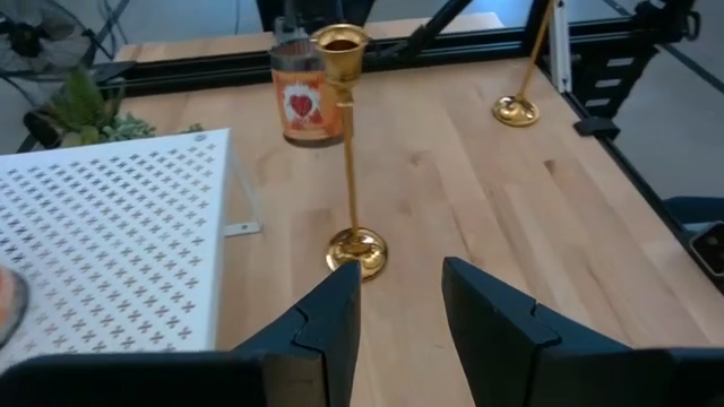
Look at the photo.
Q: How far is the gold stemmed holder at pixel <358, 244> displaced sideways from the gripper fingers? I need it in cm.
A: 1.8 cm to the left
Q: how far forward must the claw go to be level with the gold stemmed holder at pixel <358, 244>
I need it in cm.
A: Approx. 24.5 cm
